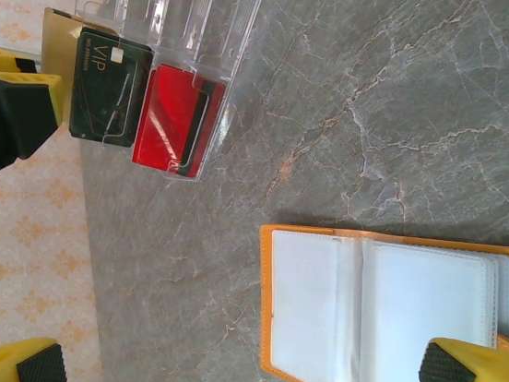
the black card @ <112, 65> left/right of gripper = left
forward TCP travel left to the black card @ <112, 65> = 24.1 cm
